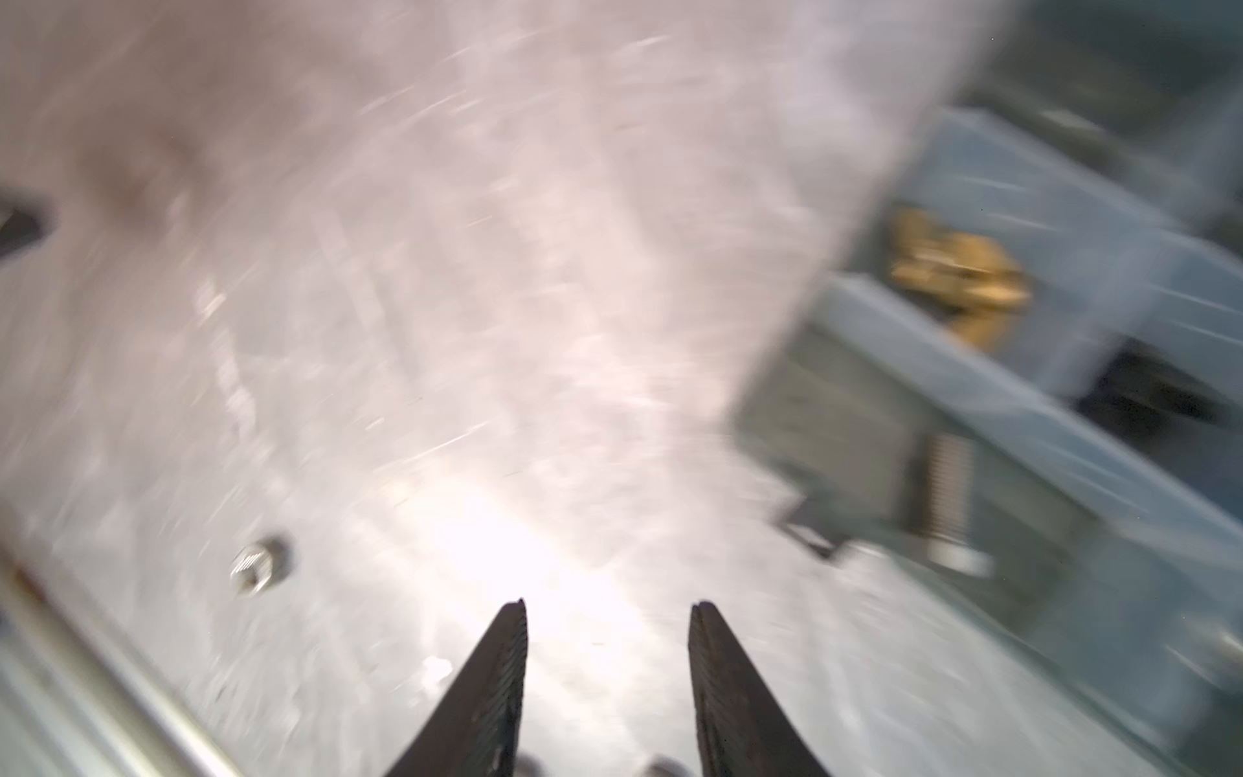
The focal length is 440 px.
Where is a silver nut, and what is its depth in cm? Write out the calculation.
Position in the image: (252, 573)
Opposite edges: (231, 578), (275, 559)
Size in pixels = sqrt((275 - 231)^2 + (578 - 559)^2) = 48 px
Real size ≈ 2.8 cm
Distance = focal length * real size / size in pixels = 440 * 2.8 / 48 = 25.7 cm
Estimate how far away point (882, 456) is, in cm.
19.5
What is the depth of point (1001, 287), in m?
0.173
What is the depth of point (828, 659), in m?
0.197
